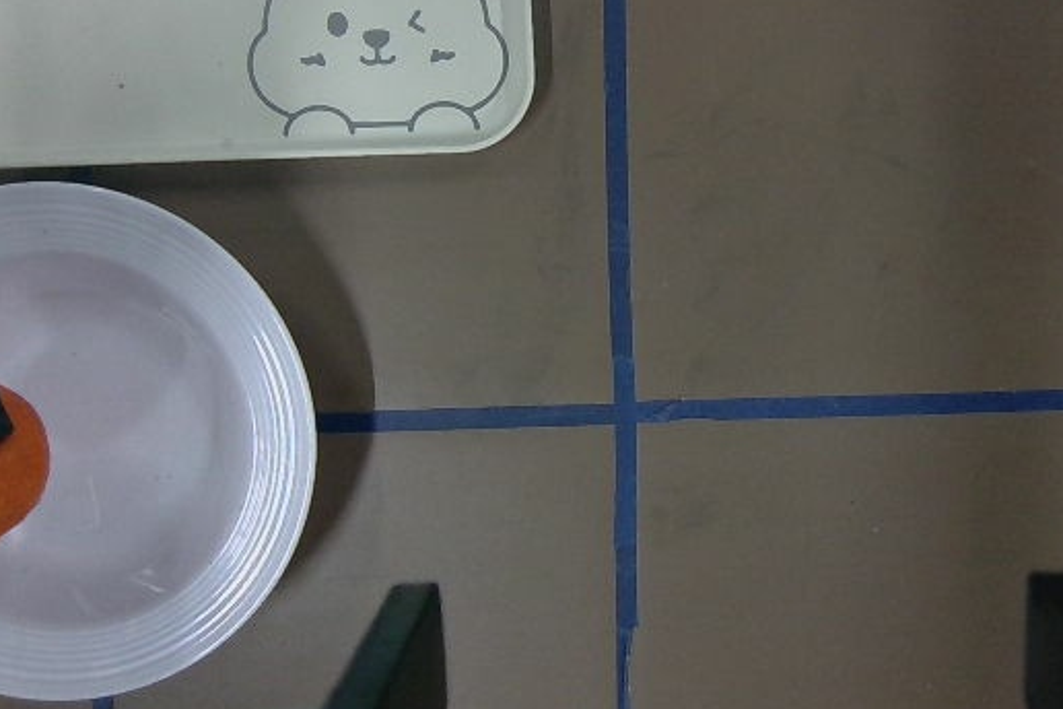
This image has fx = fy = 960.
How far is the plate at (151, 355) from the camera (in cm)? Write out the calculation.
Actual size ≈ 20.9 cm
Edge pixels: (154, 207), (154, 681)
Apparent size = 681 - 207 = 474 px
Depth = focal length · actual size / apparent size = 960 · 20.9 / 474 = 42.3 cm
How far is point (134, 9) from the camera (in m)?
0.429
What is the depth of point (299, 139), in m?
0.436
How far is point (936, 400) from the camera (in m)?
0.457
